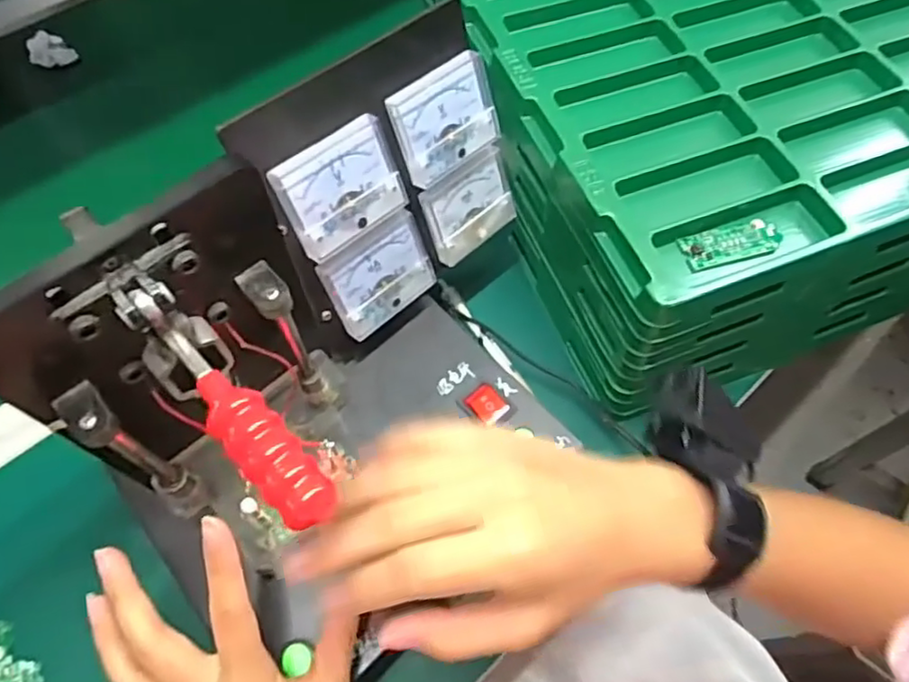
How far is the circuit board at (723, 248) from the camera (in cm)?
37.2
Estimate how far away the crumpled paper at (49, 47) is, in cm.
63.8
